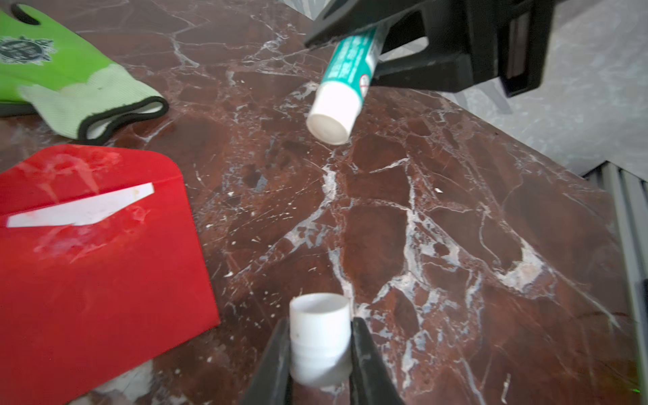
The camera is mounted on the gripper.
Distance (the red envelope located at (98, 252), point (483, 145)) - 15.8 inches.
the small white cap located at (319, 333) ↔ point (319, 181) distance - 6.0 inches.
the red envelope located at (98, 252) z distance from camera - 5.3 inches.
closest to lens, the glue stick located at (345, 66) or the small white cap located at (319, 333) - The small white cap.
